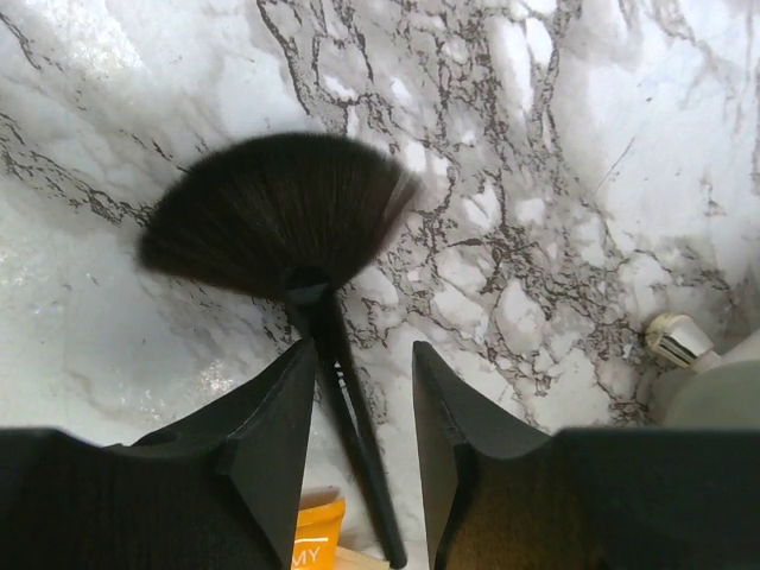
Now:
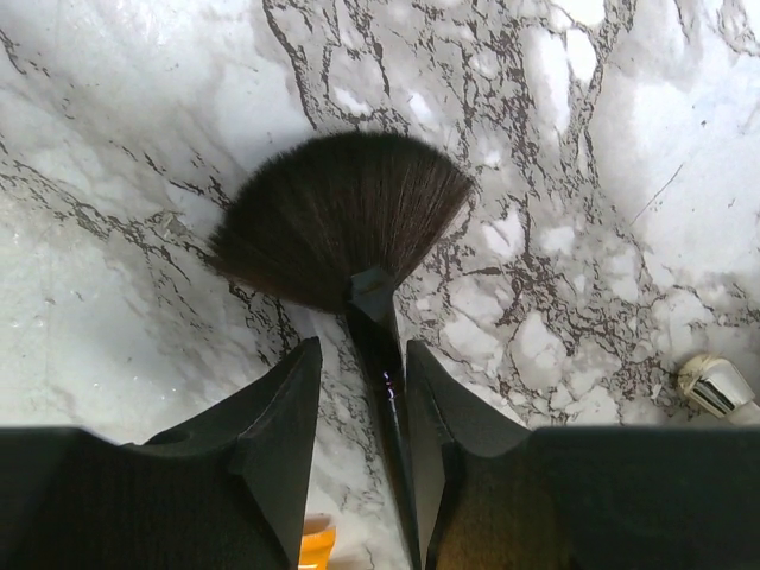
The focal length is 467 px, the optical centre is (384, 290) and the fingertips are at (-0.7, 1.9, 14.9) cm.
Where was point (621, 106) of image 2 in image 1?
[577, 86]
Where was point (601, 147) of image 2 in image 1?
[562, 124]
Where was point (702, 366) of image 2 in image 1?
[665, 323]
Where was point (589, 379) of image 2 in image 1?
[567, 341]
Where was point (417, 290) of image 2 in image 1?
[407, 262]
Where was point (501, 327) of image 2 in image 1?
[485, 295]
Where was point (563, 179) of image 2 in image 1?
[531, 154]
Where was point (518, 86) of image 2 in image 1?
[486, 70]
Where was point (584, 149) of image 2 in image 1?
[548, 125]
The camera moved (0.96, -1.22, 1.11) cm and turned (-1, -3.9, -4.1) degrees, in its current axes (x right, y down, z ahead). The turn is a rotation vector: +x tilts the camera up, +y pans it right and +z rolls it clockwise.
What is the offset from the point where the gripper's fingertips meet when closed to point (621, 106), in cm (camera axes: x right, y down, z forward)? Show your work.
In image 1: (577, 86)
Lens distortion: small
Corrected for the turn = (577, 86) rotated by (1, 3.9, 4.1) degrees = (632, 85)
Disparity in y = 85 − 106 = -21 px
Pixels from centre = 85 − 290 = -205 px
Depth = (focal length × move down − pixels from centre × move ahead) ÷ disparity = (467 × (-1.22) − (-205) × 1.11) ÷ (-21) = (-569.74 − (-227.55)) ÷ (-21) = -342.19 ÷ (-21) = 16.3 cm
Right of the camera = (x − centre x) × depth ÷ focal length = (621 − 384) × 16.3 ÷ 467 = 8.3 cm
Down from the camera = (y − centre y) × depth ÷ focal length = (106 − 290) × 16.3 ÷ 467 = -6.4 cm
From the fingertips = (right, down, depth) − fingertips = (8.3, -6.4, 16.3) − (-0.7, 1.9, 14.9) = (9.0, -8.3, 1.4) cm
Between the fingers? no
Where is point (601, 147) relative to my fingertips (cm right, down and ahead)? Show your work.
In image 1: (562, 124)
Lens distortion: small
Corrected for the turn = (562, 124) rotated by (1, 3.9, 4.1) degrees = (613, 124)
Disparity in y = 124 − 147 = -23 px
Pixels from centre = 124 − 290 = -166 px
Depth = (focal length × move down − pixels from centre × move ahead) ÷ disparity = (467 × (-1.22) − (-166) × 1.11) ÷ (-23) = (-569.74 − (-184.26)) ÷ (-23) = -385.48 ÷ (-23) = 16.8 cm
Right of the camera = (x − centre x) × depth ÷ focal length = (601 − 384) × 16.8 ÷ 467 = 7.8 cm
Down from the camera = (y − centre y) × depth ÷ focal length = (147 − 290) × 16.8 ÷ 467 = -5.1 cm
From the fingertips = (right, down, depth) − fingertips = (7.8, -5.1, 16.8) − (-0.7, 1.9, 14.9) = (8.5, -7.0, 1.9) cm
Between the fingers? no
